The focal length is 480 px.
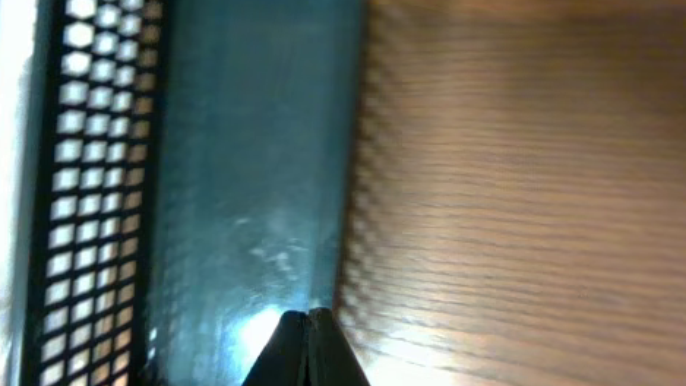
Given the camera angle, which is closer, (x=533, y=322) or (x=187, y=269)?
(x=533, y=322)

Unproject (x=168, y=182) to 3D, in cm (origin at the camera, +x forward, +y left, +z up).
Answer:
(25.6, 9.7, 0.6)

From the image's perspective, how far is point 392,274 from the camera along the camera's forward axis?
0.789 ft

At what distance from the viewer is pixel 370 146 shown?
23.9 cm

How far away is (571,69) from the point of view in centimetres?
22.1

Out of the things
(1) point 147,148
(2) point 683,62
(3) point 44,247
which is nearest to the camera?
(3) point 44,247

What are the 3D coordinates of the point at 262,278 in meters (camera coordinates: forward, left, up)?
(0.252, 0.043, -0.045)

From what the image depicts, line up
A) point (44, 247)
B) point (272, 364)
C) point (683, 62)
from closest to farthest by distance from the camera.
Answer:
point (272, 364), point (44, 247), point (683, 62)

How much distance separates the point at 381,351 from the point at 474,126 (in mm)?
120

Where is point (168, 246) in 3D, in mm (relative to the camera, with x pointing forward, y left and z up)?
(259, 97, -30)

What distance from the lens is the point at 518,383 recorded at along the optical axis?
233 mm

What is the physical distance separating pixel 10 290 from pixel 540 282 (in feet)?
0.750

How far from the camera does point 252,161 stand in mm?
249

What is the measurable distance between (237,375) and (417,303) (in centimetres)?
10.5

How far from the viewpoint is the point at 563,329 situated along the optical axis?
8.99 inches

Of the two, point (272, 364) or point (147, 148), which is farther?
point (147, 148)

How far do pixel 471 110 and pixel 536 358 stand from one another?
0.393 ft

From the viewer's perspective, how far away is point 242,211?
252mm

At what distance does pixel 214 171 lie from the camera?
0.830 ft

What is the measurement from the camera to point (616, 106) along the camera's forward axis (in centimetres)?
21.8

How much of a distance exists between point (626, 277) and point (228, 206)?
0.630 ft

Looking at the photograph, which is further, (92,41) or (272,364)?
(92,41)

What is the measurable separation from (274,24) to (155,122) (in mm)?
82
